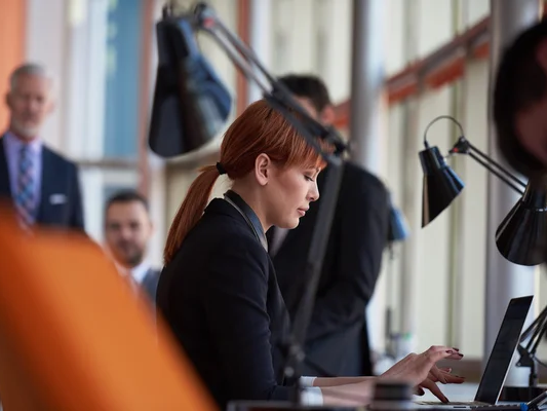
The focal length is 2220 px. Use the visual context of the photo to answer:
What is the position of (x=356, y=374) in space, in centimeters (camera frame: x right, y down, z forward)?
(28, 56, 734)

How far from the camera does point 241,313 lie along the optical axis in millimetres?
4073

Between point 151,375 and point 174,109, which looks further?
point 174,109

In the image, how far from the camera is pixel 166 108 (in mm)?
3808

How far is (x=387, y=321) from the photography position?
1046 centimetres

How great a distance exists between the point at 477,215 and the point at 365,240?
4.02 metres

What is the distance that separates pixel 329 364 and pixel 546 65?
4.02m

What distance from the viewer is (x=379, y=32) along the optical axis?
11999mm

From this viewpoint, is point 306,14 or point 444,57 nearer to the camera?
point 444,57

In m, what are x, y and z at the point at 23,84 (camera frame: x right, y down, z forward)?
(-1.06, -0.51, 9.35)

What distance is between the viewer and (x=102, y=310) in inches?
98.9

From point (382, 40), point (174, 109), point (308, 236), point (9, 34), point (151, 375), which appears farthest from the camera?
point (9, 34)

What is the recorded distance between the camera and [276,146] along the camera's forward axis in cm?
459

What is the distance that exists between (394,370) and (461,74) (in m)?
8.02

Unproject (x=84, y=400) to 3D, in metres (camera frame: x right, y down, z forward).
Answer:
(-0.20, 0.21, 2.40)

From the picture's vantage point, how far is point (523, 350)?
538cm

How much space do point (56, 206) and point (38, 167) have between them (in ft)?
0.75

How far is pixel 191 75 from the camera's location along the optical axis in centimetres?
374

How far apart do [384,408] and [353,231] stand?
4503 mm

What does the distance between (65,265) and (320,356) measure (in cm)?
467

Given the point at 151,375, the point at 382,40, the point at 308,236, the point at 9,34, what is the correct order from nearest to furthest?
the point at 151,375 → the point at 308,236 → the point at 382,40 → the point at 9,34

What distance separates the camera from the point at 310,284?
3370mm

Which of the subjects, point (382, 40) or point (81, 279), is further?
point (382, 40)
